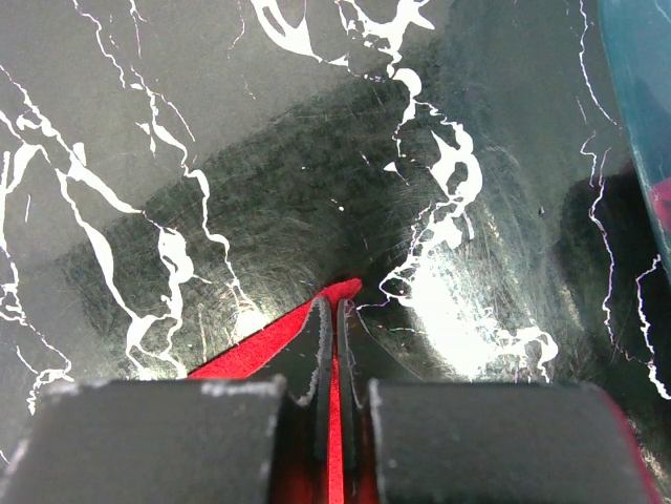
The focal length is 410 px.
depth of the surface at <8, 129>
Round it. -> About 15 centimetres
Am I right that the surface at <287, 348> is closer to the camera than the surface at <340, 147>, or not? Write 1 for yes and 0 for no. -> 1
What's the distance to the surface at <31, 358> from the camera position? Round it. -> About 16 centimetres
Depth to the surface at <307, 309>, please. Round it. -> About 15 centimetres
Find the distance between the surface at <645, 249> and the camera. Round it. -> About 14 centimetres
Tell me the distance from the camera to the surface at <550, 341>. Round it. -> About 15 centimetres
